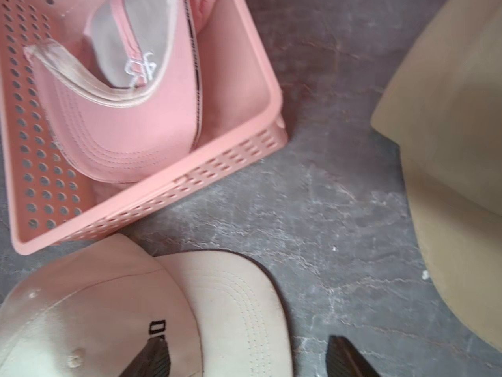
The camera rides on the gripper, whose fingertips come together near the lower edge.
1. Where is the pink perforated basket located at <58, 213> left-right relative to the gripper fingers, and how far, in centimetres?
left by 19.3 cm
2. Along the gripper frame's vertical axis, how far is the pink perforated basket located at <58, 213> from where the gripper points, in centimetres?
down by 4.3 cm
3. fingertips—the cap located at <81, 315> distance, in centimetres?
roughly 14.5 cm
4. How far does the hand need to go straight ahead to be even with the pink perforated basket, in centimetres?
roughly 17.5 cm
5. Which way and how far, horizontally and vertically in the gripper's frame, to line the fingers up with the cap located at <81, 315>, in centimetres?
left by 11.4 cm, down by 5.9 cm
